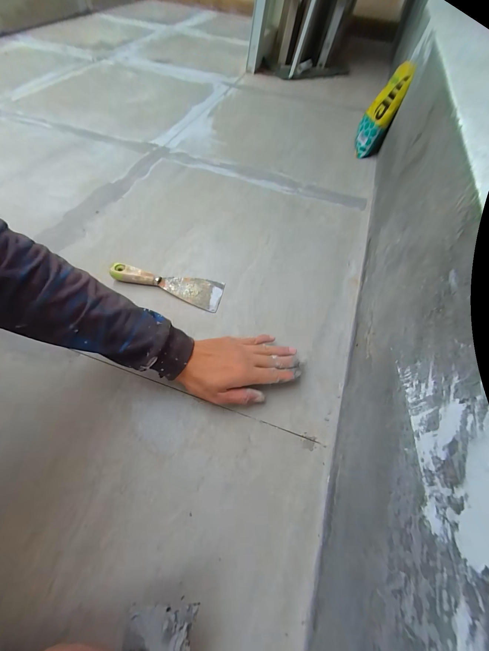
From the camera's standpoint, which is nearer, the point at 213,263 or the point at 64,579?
the point at 64,579

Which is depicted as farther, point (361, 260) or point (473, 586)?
point (361, 260)

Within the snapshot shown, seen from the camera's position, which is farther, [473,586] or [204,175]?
[204,175]

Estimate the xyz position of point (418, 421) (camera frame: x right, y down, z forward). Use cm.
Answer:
(13.0, 7.2, 18.7)

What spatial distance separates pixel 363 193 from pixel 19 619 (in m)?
0.948

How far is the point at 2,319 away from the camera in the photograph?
25.1 centimetres

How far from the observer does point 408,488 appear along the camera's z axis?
0.174m

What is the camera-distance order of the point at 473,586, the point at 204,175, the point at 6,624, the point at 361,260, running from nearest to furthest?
1. the point at 473,586
2. the point at 6,624
3. the point at 361,260
4. the point at 204,175

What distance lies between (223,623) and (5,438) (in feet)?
1.095

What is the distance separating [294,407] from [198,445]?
14.4 centimetres

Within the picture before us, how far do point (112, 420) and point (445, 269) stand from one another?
41.8cm

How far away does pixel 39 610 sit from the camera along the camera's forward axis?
0.810 ft

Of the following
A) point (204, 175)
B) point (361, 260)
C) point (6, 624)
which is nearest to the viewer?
point (6, 624)

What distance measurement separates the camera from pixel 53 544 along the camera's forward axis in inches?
10.88

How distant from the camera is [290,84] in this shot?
1.207m

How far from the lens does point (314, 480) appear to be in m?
0.318

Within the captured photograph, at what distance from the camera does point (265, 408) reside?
1.186 ft

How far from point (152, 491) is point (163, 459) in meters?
0.034

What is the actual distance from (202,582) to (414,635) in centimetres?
21.7

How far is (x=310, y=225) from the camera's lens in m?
0.592

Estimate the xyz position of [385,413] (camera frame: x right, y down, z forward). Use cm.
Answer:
(13.3, 8.3, 23.6)

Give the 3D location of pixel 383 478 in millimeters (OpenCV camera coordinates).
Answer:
(117, 128, 210)

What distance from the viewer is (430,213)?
28.6cm
